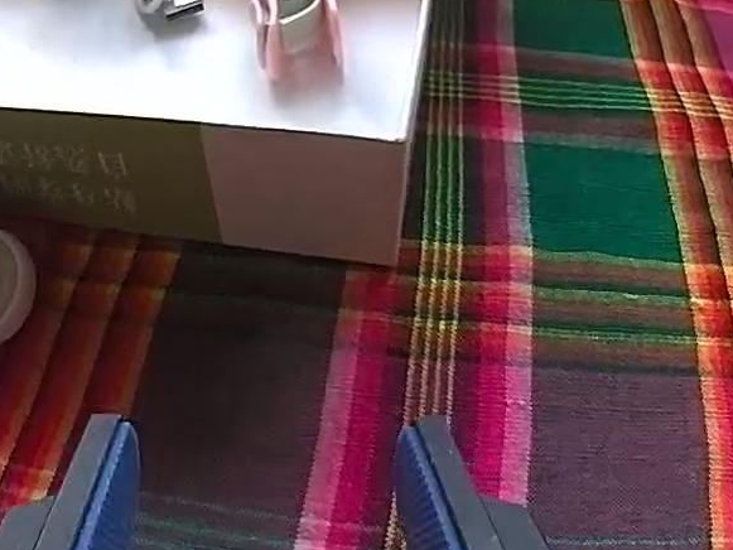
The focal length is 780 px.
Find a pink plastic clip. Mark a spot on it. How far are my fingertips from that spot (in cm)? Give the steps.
Where the fingertips would meet: at (265, 457), depth ≈ 12.9 cm
Pink plastic clip: at (297, 13), depth ≈ 20.8 cm
Ahead = object depth − fingertip depth = 20.8 − 12.9 = 7.9 cm
Right of the fingertips ≈ 0.9 cm
Down from the fingertips ≈ -10.0 cm
Total distance = √(ahead² + right² + down²) = √(7.9² + 0.9² + (-10.0)²) = 12.8 cm
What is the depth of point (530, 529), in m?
0.09
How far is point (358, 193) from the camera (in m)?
0.15
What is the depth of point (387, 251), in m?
0.16
